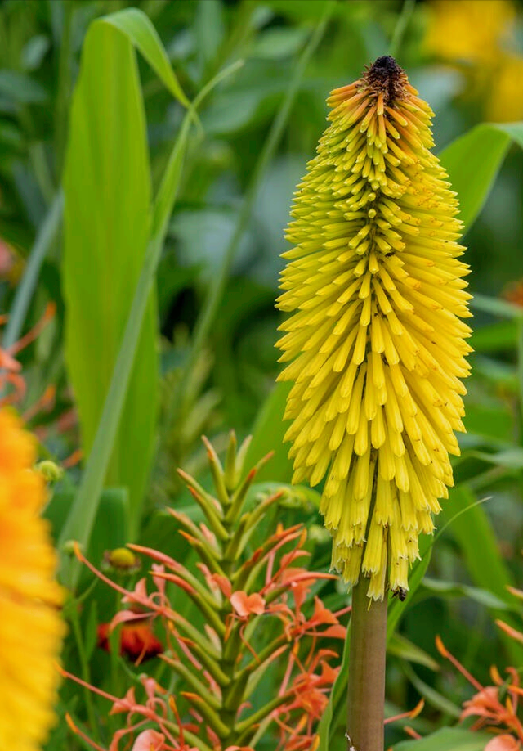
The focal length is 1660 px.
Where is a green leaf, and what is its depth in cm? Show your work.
Location: (128, 352)
Edges: (67, 581), (230, 65)
Apparent size = √((230 - 67)² + (581 - 65)²) = 541 px
Real size ≈ 20.0 cm
Depth = focal length · real size / apparent size = 1660 · 20.0 / 541 = 61.4 cm
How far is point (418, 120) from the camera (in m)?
0.463
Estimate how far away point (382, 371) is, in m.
0.465
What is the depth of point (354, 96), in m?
0.466
